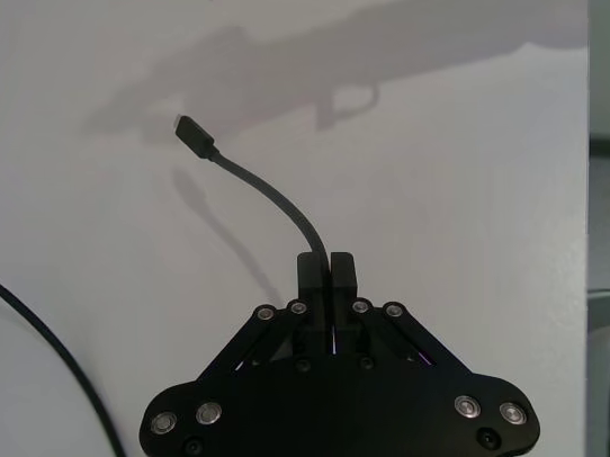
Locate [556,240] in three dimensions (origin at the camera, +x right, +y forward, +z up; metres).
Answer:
(0.127, 0.221, -0.006)

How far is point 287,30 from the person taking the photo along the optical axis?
0.327 meters

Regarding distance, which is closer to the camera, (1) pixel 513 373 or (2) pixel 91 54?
(1) pixel 513 373

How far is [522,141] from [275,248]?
0.153 metres

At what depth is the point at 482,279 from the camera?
21.8cm

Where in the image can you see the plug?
(189, 132)

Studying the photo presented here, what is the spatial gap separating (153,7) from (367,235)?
0.926ft

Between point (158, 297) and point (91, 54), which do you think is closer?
point (158, 297)

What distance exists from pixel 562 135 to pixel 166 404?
245 mm

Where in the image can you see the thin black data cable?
(289,203)

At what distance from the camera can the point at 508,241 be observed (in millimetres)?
225

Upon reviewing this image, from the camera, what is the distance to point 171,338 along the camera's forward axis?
23.5 cm

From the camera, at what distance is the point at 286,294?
0.764 ft

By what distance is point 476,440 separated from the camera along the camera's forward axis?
0.096 metres

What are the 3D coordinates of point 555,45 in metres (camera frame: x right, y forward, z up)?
(0.157, 0.271, 0.115)

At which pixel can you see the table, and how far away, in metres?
[457,195], 0.241 metres

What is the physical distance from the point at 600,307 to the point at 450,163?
884mm

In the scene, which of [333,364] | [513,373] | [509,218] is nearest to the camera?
[333,364]

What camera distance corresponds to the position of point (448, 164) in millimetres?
250

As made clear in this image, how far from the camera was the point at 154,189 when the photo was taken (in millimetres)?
282
